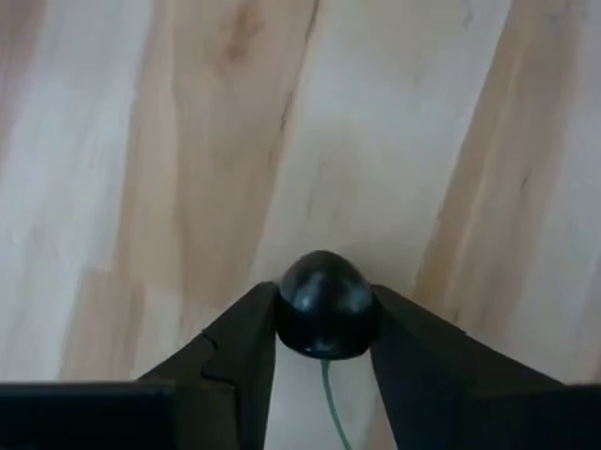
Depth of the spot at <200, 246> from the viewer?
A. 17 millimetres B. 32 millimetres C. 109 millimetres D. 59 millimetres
C.
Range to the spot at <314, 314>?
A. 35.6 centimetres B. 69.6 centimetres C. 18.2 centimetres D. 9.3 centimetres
D.
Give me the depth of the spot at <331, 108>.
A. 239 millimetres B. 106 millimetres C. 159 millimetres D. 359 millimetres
B.
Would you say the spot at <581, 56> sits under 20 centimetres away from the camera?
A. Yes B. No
A.
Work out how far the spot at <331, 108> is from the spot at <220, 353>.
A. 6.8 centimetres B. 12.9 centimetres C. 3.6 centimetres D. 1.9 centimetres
A.
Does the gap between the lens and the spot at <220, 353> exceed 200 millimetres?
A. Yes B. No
B.
